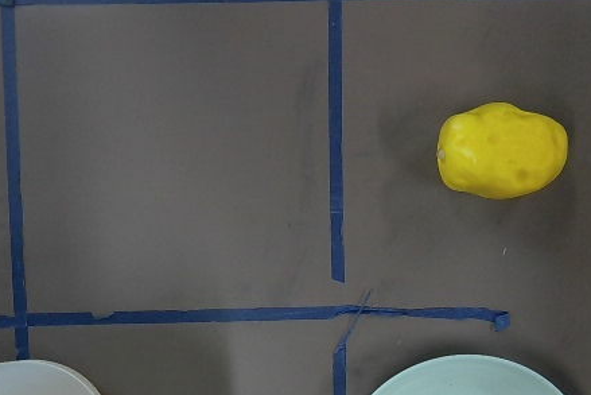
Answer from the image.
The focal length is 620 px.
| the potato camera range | 0.42 meters. |
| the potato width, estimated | 0.07 meters. |
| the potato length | 0.09 meters. |
